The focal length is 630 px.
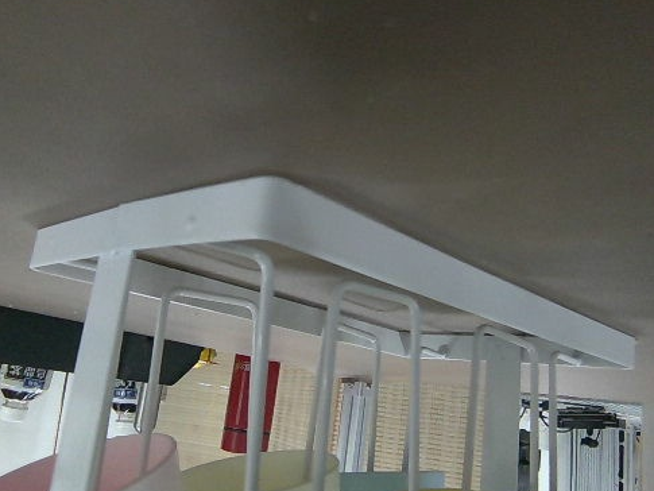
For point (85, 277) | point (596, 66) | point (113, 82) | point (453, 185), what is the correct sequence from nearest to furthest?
point (596, 66)
point (113, 82)
point (453, 185)
point (85, 277)

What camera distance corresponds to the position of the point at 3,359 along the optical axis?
1.778 feet

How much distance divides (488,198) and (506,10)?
67mm

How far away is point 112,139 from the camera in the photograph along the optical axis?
0.426ft

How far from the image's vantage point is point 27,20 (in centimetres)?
8.9

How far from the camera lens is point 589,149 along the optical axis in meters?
0.107

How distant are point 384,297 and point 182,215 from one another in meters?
0.074

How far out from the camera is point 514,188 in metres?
0.129

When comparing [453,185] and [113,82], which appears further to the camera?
[453,185]

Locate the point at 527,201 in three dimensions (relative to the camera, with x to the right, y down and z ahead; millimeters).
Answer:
(43, -9, 135)

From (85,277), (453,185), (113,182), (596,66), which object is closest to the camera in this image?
(596,66)

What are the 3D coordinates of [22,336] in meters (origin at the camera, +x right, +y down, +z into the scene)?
(-0.270, 0.081, 0.555)

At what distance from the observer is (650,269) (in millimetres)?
174

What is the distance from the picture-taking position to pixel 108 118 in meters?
0.119

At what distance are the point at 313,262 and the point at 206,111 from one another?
0.116 metres

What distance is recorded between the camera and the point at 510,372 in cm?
33.0

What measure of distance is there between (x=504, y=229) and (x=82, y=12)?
0.109m

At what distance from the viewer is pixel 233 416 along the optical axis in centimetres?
83.1

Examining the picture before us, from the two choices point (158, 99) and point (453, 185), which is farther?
point (453, 185)

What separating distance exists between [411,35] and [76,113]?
0.070 metres

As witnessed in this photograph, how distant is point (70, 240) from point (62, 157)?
0.194 ft

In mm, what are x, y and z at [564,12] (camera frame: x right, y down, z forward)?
(28, -27, 73)

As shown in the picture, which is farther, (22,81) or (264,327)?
(264,327)
